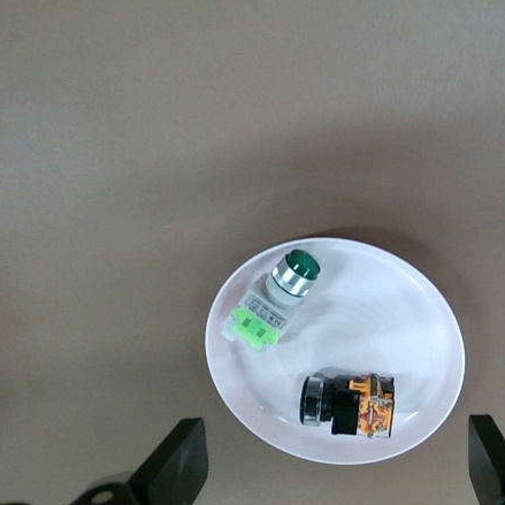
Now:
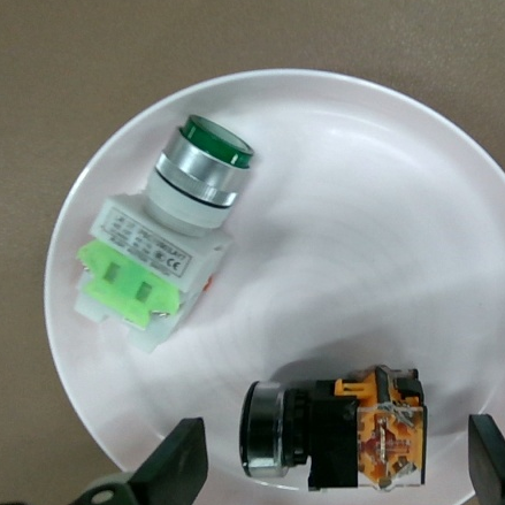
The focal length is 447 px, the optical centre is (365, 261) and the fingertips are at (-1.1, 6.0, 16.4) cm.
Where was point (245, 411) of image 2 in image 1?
[303, 392]
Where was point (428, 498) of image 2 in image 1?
[392, 445]
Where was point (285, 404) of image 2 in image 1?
[323, 390]
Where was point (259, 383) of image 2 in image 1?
[310, 377]
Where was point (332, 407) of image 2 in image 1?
[347, 395]
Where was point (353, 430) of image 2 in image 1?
[357, 408]
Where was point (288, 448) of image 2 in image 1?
[323, 412]
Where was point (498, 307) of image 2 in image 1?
[438, 350]
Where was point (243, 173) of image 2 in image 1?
[313, 281]
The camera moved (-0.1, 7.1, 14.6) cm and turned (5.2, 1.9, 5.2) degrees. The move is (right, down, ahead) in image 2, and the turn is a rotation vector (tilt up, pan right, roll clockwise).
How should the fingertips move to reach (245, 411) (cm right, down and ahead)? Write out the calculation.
In image 1: (303, 392)
Lens distortion: small
Without the rotation = (303, 392) rotated by (-5.2, -1.9, -5.2) degrees = (300, 444)
Parallax in x = 300 − 245 = 55 px
Pixels from centre = 300 − 365 = -65 px
Depth = (focal length × move right − pixels from centre × move ahead) ÷ parallax = (447 × (-0.1) − (-65) × 14.6) ÷ 55 = (-44.7 − (-949)) ÷ 55 = 904.3 ÷ 55 = 16.4 cm
Right of the camera = (x − centre x) × depth ÷ focal length = (245 − 365) × 16.4 ÷ 447 = -4.4 cm
Down from the camera = (y − centre y) × depth ÷ focal length = (411 − 261) × 16.4 ÷ 447 = 5.5 cm
Offset = (right, down, depth) − fingertips = (-4.4, 5.5, 16.4) − (-1.1, 6.0, 16.4) = (-3.3, -0.5, 0.0) cm
If I closed now, would that point be between the fingertips? maybe
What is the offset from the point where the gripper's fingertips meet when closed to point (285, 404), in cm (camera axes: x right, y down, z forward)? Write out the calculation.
In image 1: (323, 390)
Lens distortion: small
Without the rotation = (323, 390) rotated by (-5.2, -1.9, -5.2) degrees = (321, 440)
Parallax in x = 321 − 285 = 36 px
Pixels from centre = 321 − 365 = -44 px
Depth = (focal length × move right − pixels from centre × move ahead) ÷ parallax = (447 × (-0.1) − (-44) × 14.6) ÷ 36 = (-44.7 − (-642.4)) ÷ 36 = 597.7 ÷ 36 = 16.6 cm
Right of the camera = (x − centre x) × depth ÷ focal length = (285 − 365) × 16.6 ÷ 447 = -3.0 cm
Down from the camera = (y − centre y) × depth ÷ focal length = (404 − 261) × 16.6 ÷ 447 = 5.3 cm
Offset = (right, down, depth) − fingertips = (-3.0, 5.3, 16.6) − (-1.1, 6.0, 16.4) = (-1.9, -0.7, 0.2) cm
If I closed now, would that point be between the fingertips? yes
